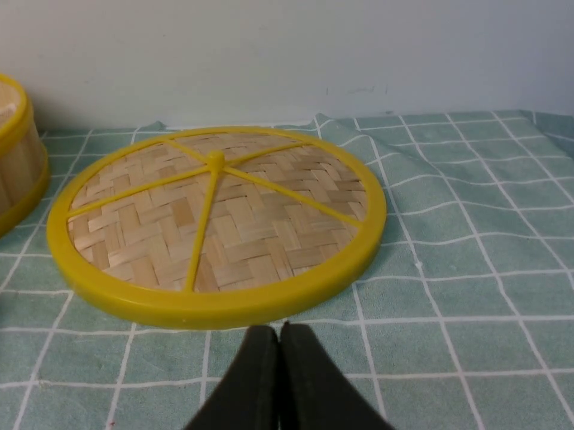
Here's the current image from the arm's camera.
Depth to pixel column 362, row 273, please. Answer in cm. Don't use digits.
thirty-seven centimetres
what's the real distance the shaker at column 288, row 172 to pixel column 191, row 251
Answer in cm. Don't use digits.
not visible
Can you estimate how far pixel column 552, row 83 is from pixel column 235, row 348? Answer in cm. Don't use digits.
forty-four centimetres
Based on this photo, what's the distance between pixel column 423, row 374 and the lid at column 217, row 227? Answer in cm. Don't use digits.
sixteen centimetres
